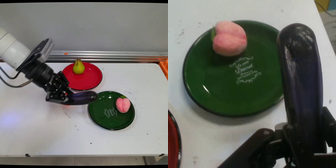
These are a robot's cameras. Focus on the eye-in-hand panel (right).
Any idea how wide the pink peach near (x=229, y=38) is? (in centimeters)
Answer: 7.0 centimeters
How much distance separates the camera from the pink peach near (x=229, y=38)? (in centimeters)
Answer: 41.8 centimeters
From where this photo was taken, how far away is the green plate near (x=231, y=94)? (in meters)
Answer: 0.408 meters
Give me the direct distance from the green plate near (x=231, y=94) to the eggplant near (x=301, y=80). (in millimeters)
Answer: 255 millimeters
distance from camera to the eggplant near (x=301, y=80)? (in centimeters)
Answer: 17.4 centimeters
